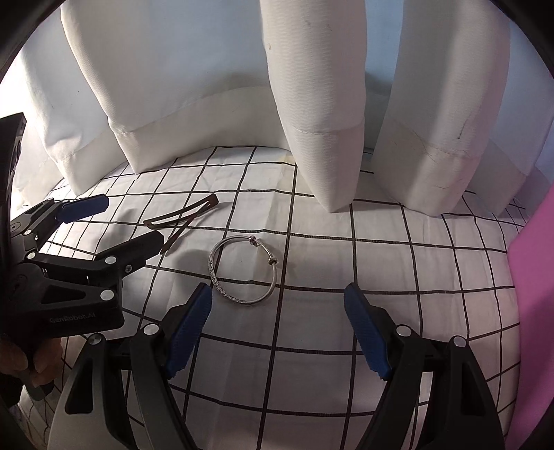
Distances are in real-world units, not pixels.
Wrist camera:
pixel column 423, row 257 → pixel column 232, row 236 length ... 14.1 cm
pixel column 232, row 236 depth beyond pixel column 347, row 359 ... 4.9 cm
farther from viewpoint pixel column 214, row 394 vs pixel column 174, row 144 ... pixel column 174, row 144
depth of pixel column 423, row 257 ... 12.8 cm
